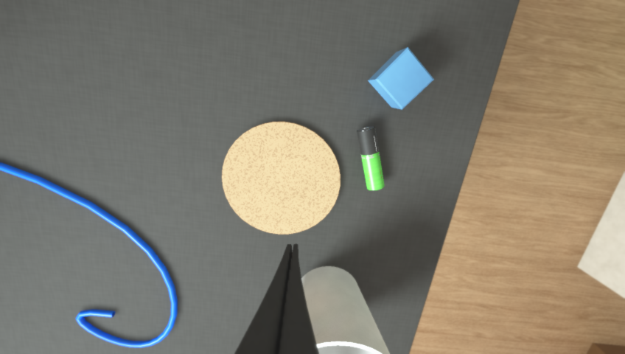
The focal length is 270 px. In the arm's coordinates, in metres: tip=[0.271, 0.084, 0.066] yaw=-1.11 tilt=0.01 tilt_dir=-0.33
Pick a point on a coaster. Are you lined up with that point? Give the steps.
Coaster: at (281, 178)
Going straight down, the gripper lands at: (299, 189)
Gap right in the image ~ -0.015 m
Gap up in the image ~ 0.010 m
Image right, in the arm's axes = (cos(yaw), sin(yaw)) = (cos(-1.11), sin(-1.11)) = (0.445, -0.896)
Image up, in the arm's axes = (-sin(yaw), cos(yaw)) = (0.896, 0.445)
Move = gap right * image right + gap up * image up = -0.015 * (0.445, -0.896) + 0.010 * (0.896, 0.445) = (0.002, 0.018) m
Goal = tip + move = (0.271, 0.084) + (0.002, 0.018) = (0.273, 0.102) m
Distance to move = sqrt(0.002**2 + 0.018**2) = 0.018 m
Lined up (within 0.02 m)? 0.018 < 0.02, so yes
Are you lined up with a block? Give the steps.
Block: at (401, 79)
Going straight down, the gripper lands at: (299, 189)
Gap right in the image ~ 0.070 m
Gap up in the image ~ 0.086 m
Image right, in the arm's axes = (cos(yaw), sin(yaw)) = (cos(-1.11), sin(-1.11)) = (0.445, -0.896)
Image up, in the arm's axes = (-sin(yaw), cos(yaw)) = (0.896, 0.445)
Move = gap right * image right + gap up * image up = 0.070 * (0.445, -0.896) + 0.086 * (0.896, 0.445) = (0.108, -0.024) m
Goal = tip + move = (0.271, 0.084) + (0.108, -0.024) = (0.379, 0.060) m
Distance to move = sqrt(0.108**2 + (-0.024)**2) = 0.111 m
Lined up (within 0.02 m)? 0.111 >= 0.02, so no
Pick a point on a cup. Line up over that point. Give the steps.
Cup: at (340, 313)
Going straight down, the gripper lands at: (299, 189)
Gap right in the image ~ 0.029 m
Gap up in the image ~ -0.071 m
Image right, in the arm's axes = (cos(yaw), sin(yaw)) = (cos(-1.11), sin(-1.11)) = (0.445, -0.896)
Image up, in the arm's axes = (-sin(yaw), cos(yaw)) = (0.896, 0.445)
Move = gap right * image right + gap up * image up = 0.029 * (0.445, -0.896) + (-0.071) * (0.896, 0.445) = (-0.051, -0.058) m
Goal = tip + move = (0.271, 0.084) + (-0.051, -0.058) = (0.220, 0.026) m
Distance to move = sqrt((-0.051)**2 + (-0.058)**2) = 0.077 m
Lined up before the move (within 0.02 m)? 0.077 >= 0.02, so no
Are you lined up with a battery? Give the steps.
Battery: at (371, 158)
Going straight down, the gripper lands at: (299, 189)
Gap right in the image ~ 0.057 m
Gap up in the image ~ 0.029 m
Image right, in the arm's axes = (cos(yaw), sin(yaw)) = (cos(-1.11), sin(-1.11)) = (0.445, -0.896)
Image up, in the arm's axes = (-sin(yaw), cos(yaw)) = (0.896, 0.445)
Move = gap right * image right + gap up * image up = 0.057 * (0.445, -0.896) + 0.029 * (0.896, 0.445) = (0.051, -0.038) m
Goal = tip + move = (0.271, 0.084) + (0.051, -0.038) = (0.322, 0.046) m
Distance to move = sqrt(0.051**2 + (-0.038)**2) = 0.064 m
Lined up (within 0.02 m)? 0.064 >= 0.02, so no
